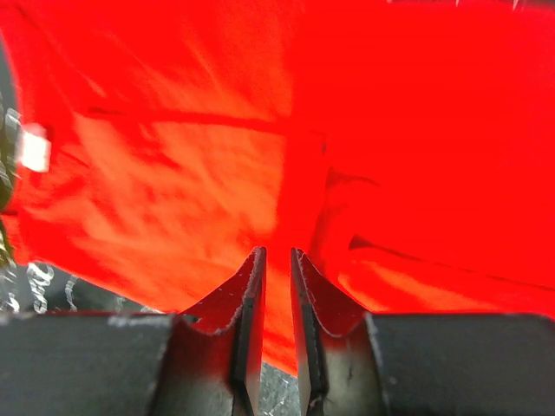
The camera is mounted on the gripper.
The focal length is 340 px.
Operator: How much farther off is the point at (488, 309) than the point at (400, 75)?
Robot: 1.0 in
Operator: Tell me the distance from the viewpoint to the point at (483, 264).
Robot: 6.7 in
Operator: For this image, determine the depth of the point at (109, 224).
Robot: 8.9 in
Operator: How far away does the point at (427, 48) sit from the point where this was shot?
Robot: 5.7 in
